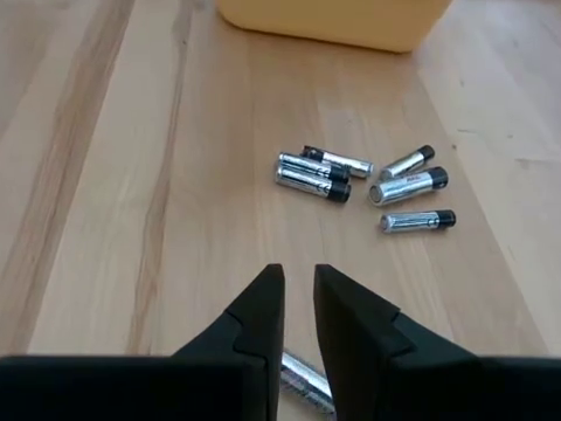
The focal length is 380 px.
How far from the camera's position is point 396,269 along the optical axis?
0.647 ft

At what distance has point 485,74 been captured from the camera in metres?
0.33

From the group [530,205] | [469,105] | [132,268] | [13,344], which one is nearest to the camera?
[13,344]

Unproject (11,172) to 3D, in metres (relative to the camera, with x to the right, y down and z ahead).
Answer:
(-0.138, -0.019, 0.187)

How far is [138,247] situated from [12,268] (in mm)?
53

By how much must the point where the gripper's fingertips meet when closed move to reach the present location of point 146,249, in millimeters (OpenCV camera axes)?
(-70, -1, 68)

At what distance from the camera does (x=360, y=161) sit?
228 millimetres

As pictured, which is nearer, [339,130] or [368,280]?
[368,280]

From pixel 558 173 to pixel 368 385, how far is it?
27.5cm

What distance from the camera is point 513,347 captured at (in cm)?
18.3

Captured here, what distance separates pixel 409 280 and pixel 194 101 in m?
0.17

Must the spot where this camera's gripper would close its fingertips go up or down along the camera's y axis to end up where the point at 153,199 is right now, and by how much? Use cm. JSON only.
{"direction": "up", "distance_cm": 2.5}

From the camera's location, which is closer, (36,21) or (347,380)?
(347,380)

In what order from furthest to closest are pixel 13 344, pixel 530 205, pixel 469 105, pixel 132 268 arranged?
pixel 469 105 > pixel 530 205 > pixel 132 268 > pixel 13 344

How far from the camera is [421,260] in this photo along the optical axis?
204mm

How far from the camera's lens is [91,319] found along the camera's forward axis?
154 millimetres

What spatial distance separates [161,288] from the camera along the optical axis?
0.550ft

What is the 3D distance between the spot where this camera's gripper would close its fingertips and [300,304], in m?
0.07

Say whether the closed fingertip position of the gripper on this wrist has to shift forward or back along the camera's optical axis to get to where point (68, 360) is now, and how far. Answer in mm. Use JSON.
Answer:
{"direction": "back", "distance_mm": 75}

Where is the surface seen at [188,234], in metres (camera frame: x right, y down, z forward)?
(-0.045, 0.012, 0.186)

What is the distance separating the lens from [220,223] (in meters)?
0.19

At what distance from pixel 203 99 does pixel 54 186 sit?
10.6 cm

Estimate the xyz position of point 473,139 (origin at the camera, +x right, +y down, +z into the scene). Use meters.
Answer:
(0.137, -0.050, 0.275)

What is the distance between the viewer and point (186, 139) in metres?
0.22

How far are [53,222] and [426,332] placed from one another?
6.80 inches

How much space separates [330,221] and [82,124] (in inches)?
6.01

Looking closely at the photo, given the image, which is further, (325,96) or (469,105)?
(469,105)
